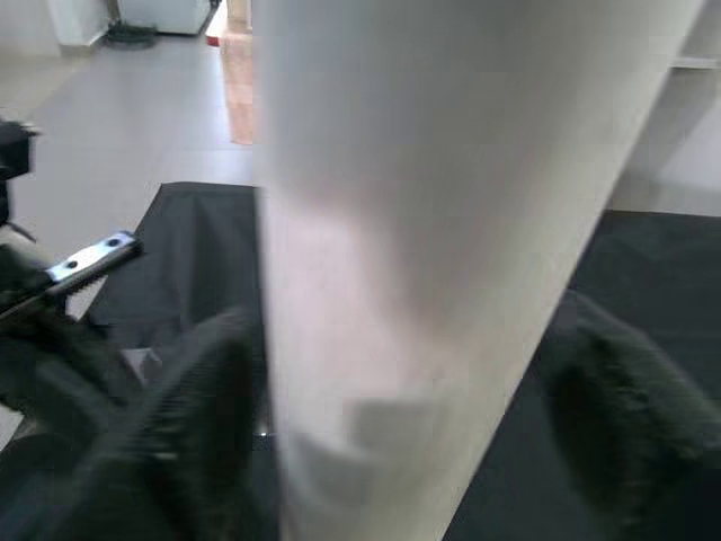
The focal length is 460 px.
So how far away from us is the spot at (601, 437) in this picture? 2.7 inches.
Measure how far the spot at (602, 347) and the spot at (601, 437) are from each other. 0.5 inches.
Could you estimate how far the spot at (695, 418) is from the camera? 2.4 inches.
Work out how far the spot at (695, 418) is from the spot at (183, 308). 12.2 inches.
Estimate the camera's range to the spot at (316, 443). 2.8 inches.
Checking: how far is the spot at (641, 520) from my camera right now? 2.5 inches.
